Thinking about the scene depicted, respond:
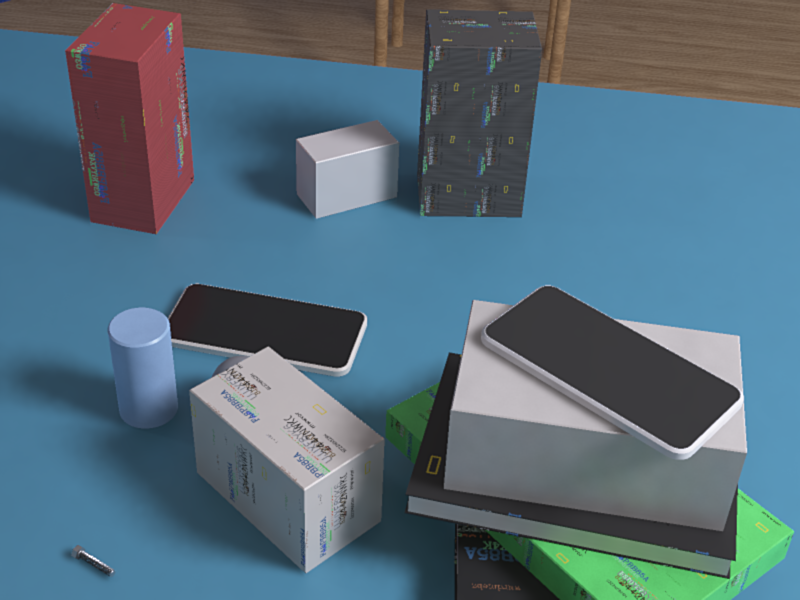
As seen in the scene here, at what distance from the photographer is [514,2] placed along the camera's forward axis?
3.304 metres

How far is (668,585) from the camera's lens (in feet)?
2.390

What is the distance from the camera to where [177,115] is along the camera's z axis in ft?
3.498

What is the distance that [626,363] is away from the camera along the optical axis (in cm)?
73.7

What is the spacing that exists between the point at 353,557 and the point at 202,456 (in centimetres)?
12.5

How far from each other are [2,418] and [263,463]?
236mm

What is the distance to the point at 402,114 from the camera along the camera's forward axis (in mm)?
1242

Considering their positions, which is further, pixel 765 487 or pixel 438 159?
pixel 438 159

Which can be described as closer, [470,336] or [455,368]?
[470,336]

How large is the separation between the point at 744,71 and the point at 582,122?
196.8cm

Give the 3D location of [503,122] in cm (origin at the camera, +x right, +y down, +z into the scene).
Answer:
(8.8, -15.0, 104.7)

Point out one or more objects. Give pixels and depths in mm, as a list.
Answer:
- box [132, 116]: 998 mm

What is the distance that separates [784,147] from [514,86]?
1.134 ft

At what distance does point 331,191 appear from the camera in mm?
1086

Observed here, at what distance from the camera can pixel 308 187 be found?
109.2 cm

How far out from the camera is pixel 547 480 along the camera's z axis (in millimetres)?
737

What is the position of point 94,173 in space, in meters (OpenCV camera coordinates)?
(-0.258, -0.107, 1.045)

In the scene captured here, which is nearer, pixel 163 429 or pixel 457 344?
pixel 163 429
